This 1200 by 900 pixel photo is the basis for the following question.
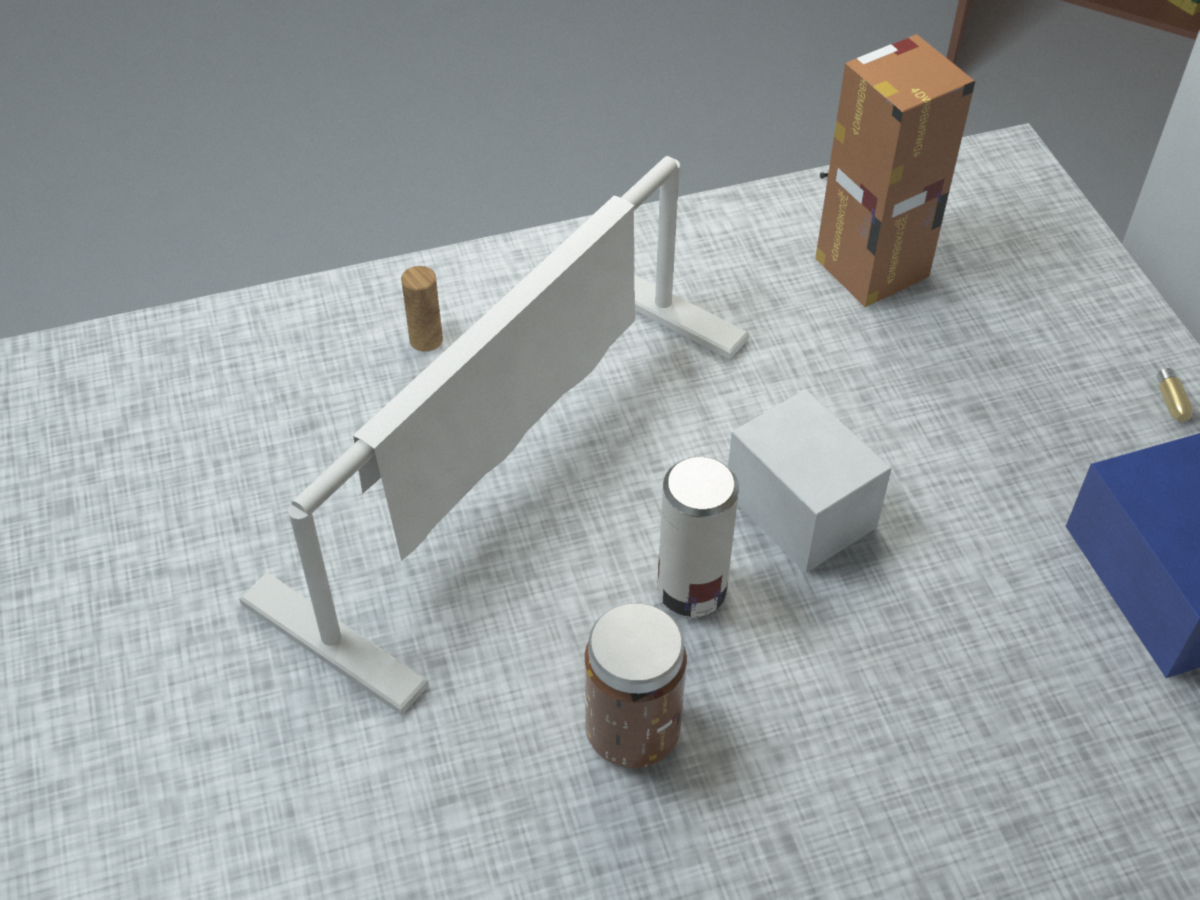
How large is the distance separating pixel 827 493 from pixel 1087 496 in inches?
8.03

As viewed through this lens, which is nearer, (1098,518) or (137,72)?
(1098,518)

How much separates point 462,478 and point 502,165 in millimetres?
1639

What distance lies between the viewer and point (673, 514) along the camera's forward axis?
1.05 metres

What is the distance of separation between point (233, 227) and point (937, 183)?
5.248 feet

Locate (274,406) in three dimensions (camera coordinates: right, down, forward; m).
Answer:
(-0.273, -0.036, 1.277)

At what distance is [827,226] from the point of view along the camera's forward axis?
4.428 feet

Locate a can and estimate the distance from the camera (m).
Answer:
(696,535), 1.060 m

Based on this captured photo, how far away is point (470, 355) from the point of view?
1.08 metres

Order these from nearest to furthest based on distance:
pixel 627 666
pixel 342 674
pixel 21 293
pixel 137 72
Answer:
pixel 627 666, pixel 342 674, pixel 21 293, pixel 137 72

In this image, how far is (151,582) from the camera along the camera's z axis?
1.16 metres

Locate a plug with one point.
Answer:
(1174, 395)

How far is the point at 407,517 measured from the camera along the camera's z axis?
43.13 inches

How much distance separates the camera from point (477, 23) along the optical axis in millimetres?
2958

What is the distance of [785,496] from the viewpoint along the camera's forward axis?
113.9 cm

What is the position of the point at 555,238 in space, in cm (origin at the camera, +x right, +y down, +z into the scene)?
(-4.1, -19.5, 140.8)

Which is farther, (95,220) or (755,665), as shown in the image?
(95,220)

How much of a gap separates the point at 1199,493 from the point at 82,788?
32.55 inches

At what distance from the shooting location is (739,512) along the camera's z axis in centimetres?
120.8
